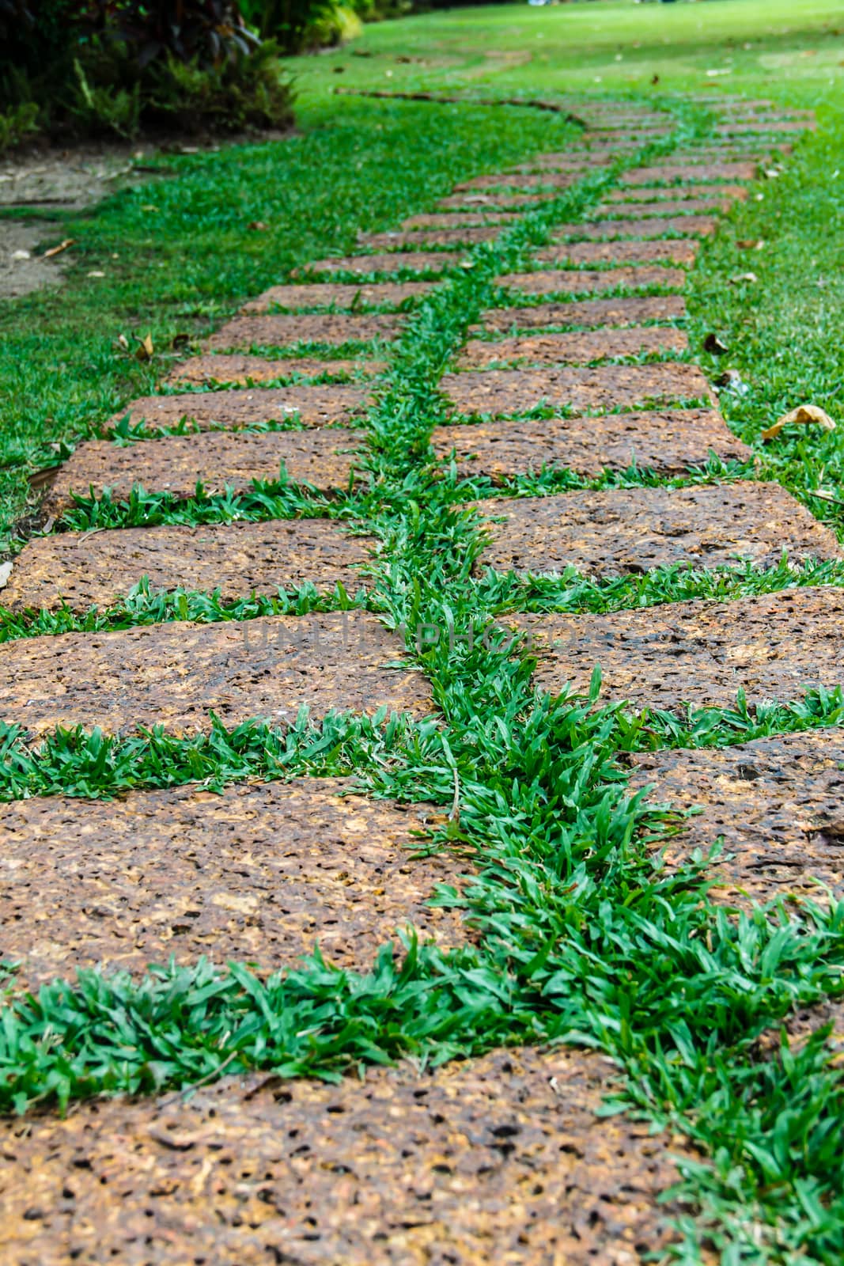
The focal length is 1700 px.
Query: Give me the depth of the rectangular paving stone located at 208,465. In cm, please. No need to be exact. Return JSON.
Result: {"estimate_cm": 214}
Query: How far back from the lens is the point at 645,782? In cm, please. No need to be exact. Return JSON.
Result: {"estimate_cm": 156}
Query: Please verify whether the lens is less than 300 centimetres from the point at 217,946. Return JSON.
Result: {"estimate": true}
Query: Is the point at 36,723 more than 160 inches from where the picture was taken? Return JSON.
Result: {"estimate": false}
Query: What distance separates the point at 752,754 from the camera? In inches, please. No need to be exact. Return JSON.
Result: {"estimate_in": 62}
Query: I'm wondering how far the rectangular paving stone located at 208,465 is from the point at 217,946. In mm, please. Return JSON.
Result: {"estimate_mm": 860}
